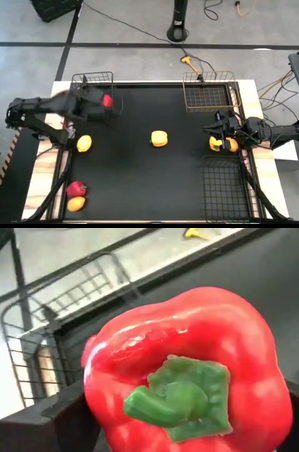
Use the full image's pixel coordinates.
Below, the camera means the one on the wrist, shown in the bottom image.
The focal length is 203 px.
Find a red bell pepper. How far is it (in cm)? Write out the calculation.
Pixel: (198, 346)
Edges: (84, 369), (280, 369)
Apparent size = 280 - 84 = 196 px
Actual size ~ 7.0 cm
Depth = focal length * actual size / apparent size = 203 * 7.0 / 196 = 7.2 cm
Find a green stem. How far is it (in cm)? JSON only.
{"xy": [176, 396], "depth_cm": 6.6}
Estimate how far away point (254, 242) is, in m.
0.459
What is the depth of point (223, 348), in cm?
6.8
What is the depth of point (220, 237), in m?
0.469
